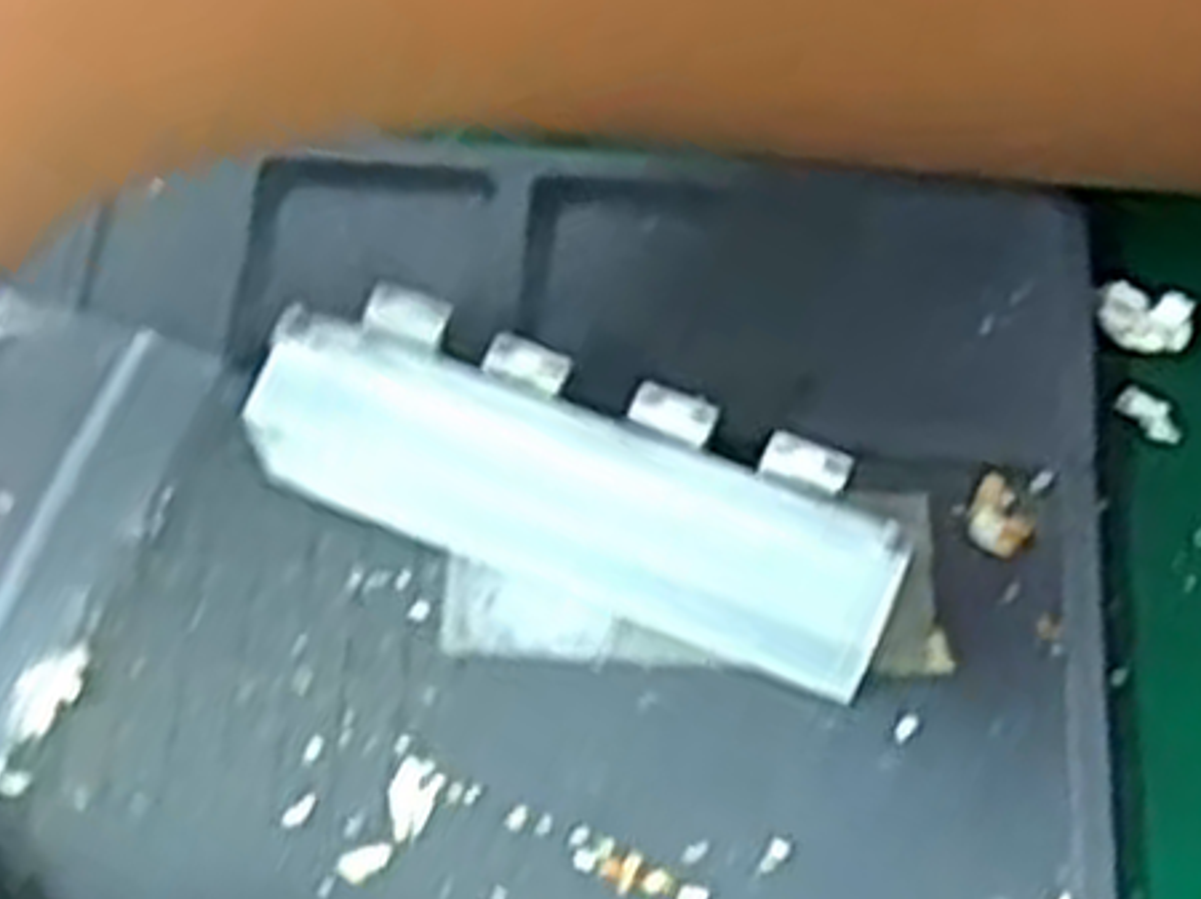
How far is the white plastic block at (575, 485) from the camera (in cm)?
28.3
